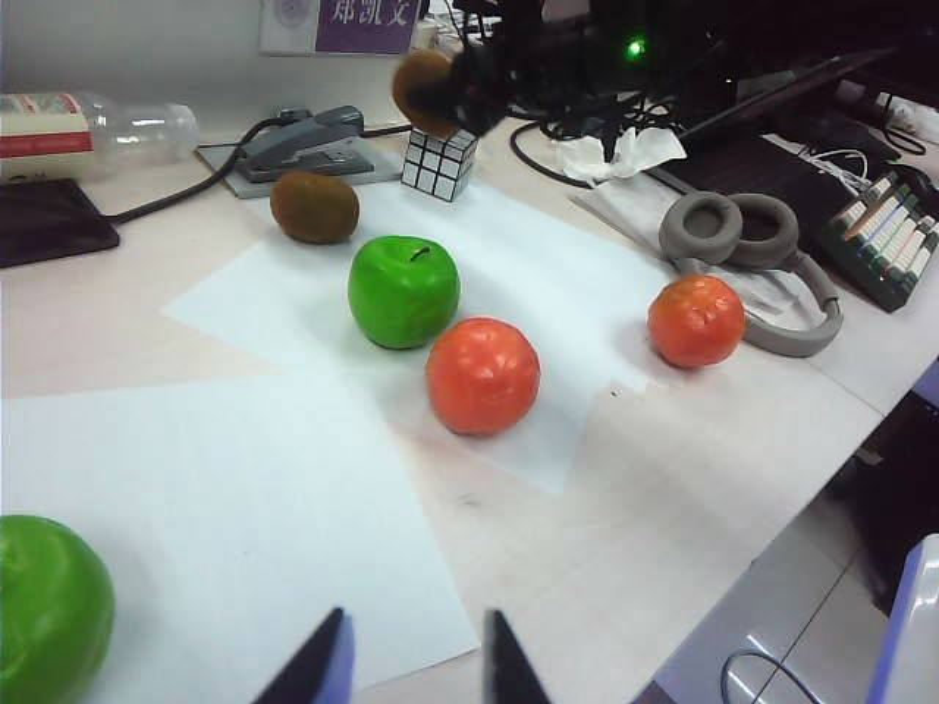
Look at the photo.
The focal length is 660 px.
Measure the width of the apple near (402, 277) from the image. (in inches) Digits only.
3.0
